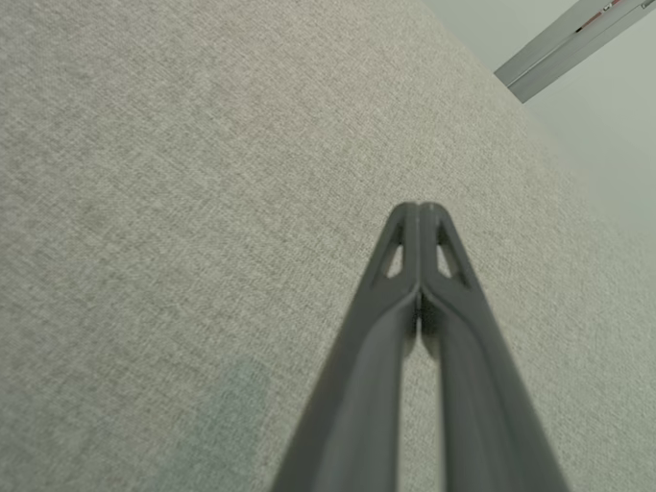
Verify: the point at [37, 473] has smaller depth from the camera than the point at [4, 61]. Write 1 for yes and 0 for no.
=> 1
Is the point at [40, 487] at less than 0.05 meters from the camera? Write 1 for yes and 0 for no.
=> 0
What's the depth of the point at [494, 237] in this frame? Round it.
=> 0.26 meters
